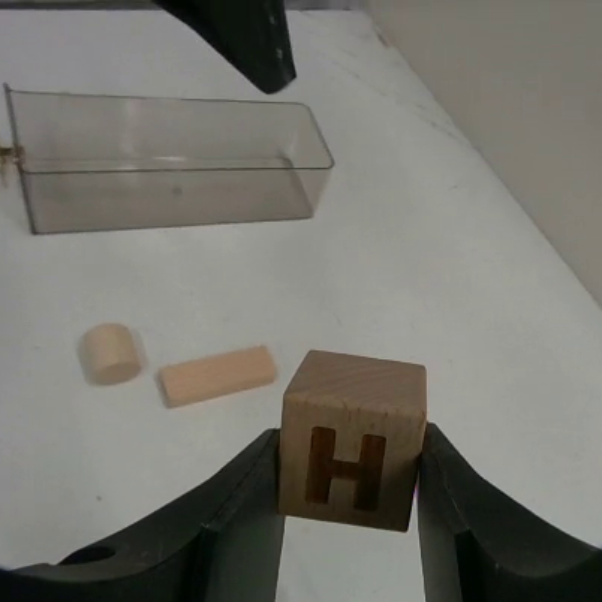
> Teleop here, how wide is the tan cube so I can set the jaws in millimeters?
30mm
> Any idea how wide the pale cylinder located at x=111, y=358 is in millimeters?
30mm
> Is the pale cylinder located at x=111, y=358 nearer the camera than the tan cube, or is it the reverse?
the tan cube
> how far apart the tan cube located at x=355, y=411 and the pale cylinder located at x=111, y=358
Give it in millimeters.
288mm
